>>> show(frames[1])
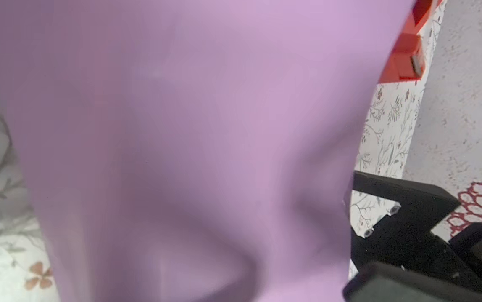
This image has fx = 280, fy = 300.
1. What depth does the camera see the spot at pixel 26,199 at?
10.5 centimeters
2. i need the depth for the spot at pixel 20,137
9.9 centimeters
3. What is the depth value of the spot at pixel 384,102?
43.9 centimeters
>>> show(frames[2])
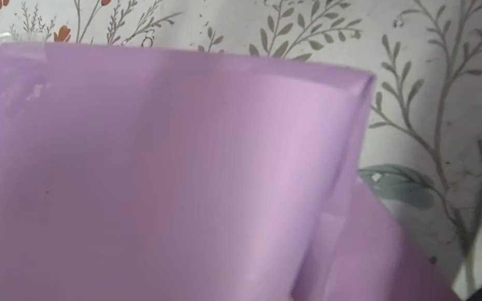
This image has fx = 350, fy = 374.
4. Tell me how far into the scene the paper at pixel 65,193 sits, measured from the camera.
7.5 centimeters
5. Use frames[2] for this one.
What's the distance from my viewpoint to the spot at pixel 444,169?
13.9 centimeters
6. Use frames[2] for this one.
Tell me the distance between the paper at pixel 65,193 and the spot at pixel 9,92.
3.3 centimeters
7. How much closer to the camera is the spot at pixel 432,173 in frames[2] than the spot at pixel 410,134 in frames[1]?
44.8 centimeters
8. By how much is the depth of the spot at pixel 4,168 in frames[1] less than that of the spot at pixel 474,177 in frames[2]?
4.1 centimeters
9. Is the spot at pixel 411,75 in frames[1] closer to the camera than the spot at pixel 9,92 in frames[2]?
No
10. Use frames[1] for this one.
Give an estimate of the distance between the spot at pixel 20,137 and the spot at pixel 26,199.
2.5 centimeters
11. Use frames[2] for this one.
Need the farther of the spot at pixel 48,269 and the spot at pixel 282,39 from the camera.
The spot at pixel 282,39
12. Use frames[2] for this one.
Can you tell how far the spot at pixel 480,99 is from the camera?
14.1 centimeters
